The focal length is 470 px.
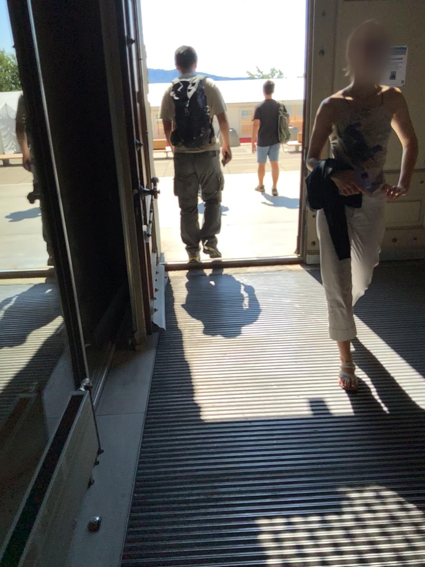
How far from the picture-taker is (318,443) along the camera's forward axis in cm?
208

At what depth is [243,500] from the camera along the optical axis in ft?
5.89

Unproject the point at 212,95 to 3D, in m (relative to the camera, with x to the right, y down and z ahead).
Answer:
(0.01, -1.49, 3.82)

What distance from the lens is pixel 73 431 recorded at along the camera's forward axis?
1673 mm

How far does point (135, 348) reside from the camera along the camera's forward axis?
303cm

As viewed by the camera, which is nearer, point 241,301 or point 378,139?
point 378,139

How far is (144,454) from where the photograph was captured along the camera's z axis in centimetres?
205

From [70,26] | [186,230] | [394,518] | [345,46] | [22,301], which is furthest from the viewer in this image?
[186,230]

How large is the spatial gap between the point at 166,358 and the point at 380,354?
1271 millimetres

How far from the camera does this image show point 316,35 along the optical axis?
3.73 m

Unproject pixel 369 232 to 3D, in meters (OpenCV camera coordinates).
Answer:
(0.82, -0.23, 2.41)

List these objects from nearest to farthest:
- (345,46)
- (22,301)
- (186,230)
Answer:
(345,46) < (22,301) < (186,230)

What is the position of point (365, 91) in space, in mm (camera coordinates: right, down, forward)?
(724, -879, 2197)

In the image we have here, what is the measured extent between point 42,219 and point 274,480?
145 centimetres

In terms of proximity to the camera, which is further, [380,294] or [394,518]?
[380,294]

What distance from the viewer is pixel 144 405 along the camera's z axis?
7.84 feet

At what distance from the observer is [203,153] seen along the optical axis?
3.89 metres

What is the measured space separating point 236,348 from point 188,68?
2279 mm

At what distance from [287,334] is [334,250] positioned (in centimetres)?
76

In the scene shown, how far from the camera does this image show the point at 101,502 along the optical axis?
70.9 inches

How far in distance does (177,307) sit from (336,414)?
1.63m

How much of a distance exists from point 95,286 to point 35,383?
1.01 metres

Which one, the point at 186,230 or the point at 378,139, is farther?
the point at 186,230
